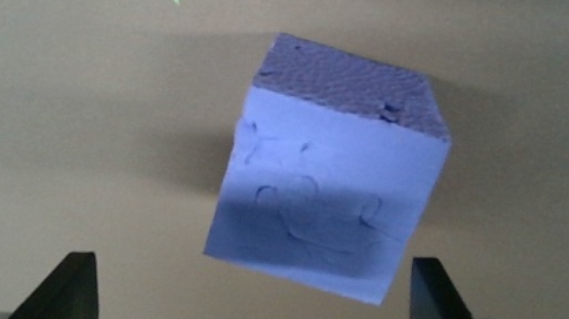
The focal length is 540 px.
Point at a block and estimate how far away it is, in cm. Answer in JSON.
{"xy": [340, 151], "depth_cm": 15.3}
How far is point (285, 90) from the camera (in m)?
0.153
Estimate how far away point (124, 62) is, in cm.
21.5
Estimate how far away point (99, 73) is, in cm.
21.7
